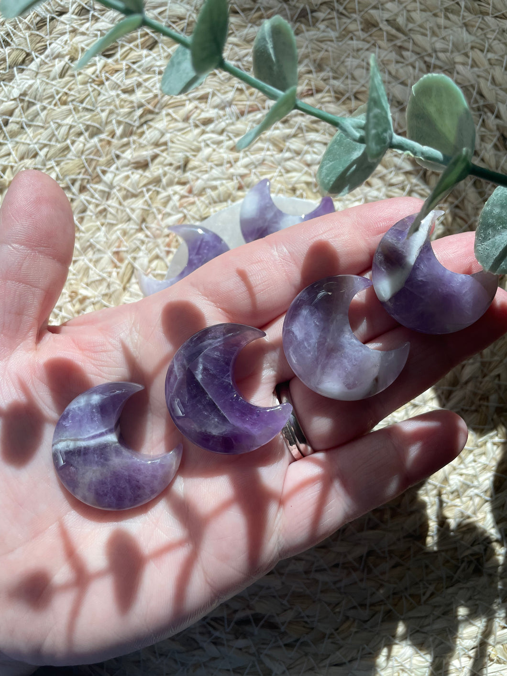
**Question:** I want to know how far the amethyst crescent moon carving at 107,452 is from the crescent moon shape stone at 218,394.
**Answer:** Straight-line distance, the amethyst crescent moon carving at 107,452 to the crescent moon shape stone at 218,394: 1.5 inches.

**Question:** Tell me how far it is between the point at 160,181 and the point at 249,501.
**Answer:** The point at 249,501 lies at a distance from the point at 160,181 of about 5.5 inches.

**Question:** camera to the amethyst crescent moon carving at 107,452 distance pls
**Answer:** From the viewpoint of this photo, the amethyst crescent moon carving at 107,452 is 9.9 inches away.

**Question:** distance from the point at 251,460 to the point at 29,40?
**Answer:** A straight line from the point at 251,460 to the point at 29,40 would be 7.4 inches long.

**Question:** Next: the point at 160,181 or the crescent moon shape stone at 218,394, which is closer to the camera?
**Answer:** Depth-wise, of the point at 160,181 and the crescent moon shape stone at 218,394, the nearer is the crescent moon shape stone at 218,394.

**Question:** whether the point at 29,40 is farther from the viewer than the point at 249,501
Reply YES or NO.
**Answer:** YES

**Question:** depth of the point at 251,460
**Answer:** Looking through the camera, the point at 251,460 is about 10.2 inches away.

